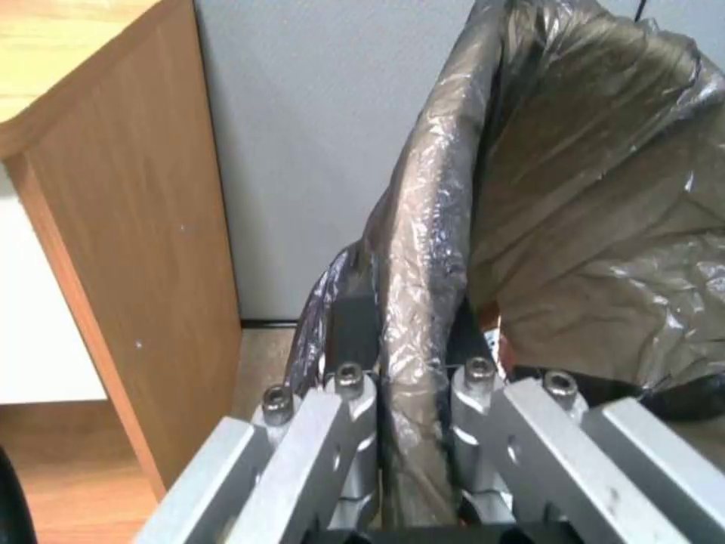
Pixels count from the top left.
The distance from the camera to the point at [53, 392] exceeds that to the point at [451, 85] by 14.7 centimetres.
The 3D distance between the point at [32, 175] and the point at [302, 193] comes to 38.7 centimetres.
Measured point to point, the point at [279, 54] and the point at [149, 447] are 37.3 centimetres apart.
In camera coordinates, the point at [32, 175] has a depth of 21.0 centimetres.
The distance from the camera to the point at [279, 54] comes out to 47.9 centimetres.
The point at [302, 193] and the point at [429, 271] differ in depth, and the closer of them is the point at [429, 271].
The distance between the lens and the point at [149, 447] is 33.4 centimetres.
